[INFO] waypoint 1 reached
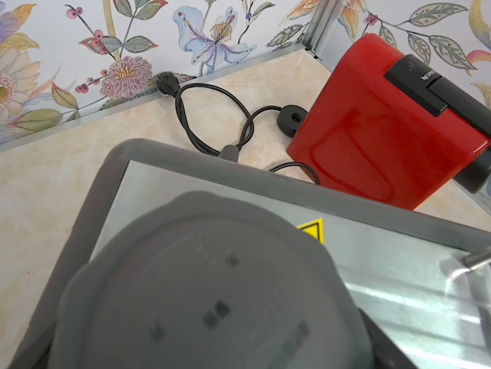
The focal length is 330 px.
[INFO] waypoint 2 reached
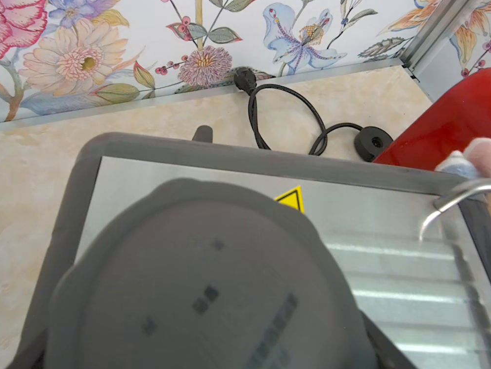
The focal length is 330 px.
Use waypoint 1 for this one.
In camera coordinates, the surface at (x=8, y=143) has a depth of 0.433 m.
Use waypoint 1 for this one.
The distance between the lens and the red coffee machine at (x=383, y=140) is 0.425 m.
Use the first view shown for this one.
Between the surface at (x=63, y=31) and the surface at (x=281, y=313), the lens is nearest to the surface at (x=281, y=313).
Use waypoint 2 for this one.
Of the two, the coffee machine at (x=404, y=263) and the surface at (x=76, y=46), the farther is the surface at (x=76, y=46).
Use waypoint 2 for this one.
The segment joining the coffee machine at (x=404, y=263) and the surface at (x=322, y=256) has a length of 0.080 m.
